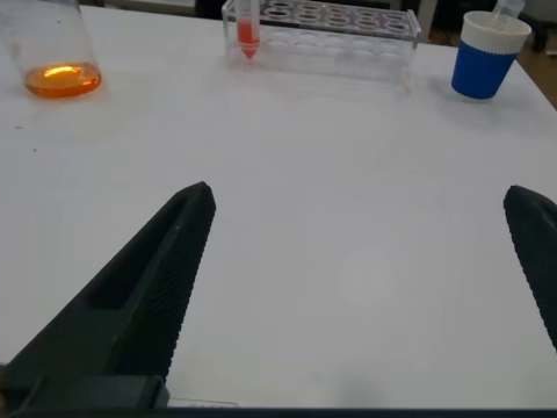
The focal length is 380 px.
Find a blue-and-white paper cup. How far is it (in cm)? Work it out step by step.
Pixel: (490, 47)
Edge pixels: (479, 99), (496, 29)
Size in the image = √((496 − 479)² + (99 − 29)²) = 72 px
Actual size ≈ 8.6 cm
Depth = focal length × actual size ÷ size in the image = 380 × 8.6 ÷ 72 = 45.4 cm
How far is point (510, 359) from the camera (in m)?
0.238
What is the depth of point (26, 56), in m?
0.370
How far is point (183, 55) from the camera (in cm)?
50.8
